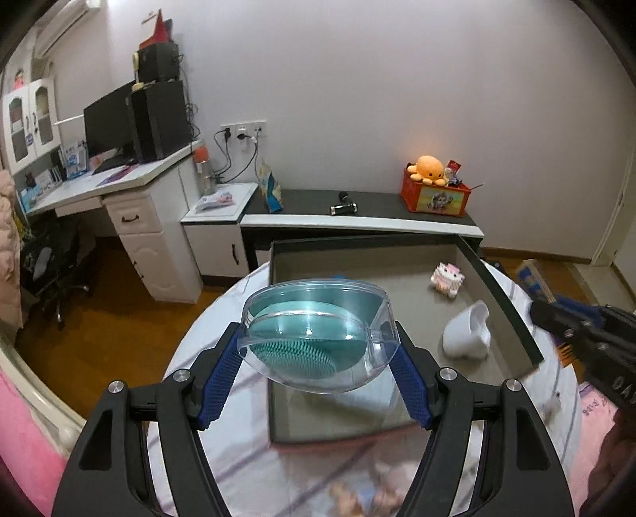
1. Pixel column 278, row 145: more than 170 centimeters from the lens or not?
Nope
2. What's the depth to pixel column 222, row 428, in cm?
17.9 centimeters
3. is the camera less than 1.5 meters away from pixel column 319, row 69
Yep
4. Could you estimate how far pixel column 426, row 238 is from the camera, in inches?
12.9 inches
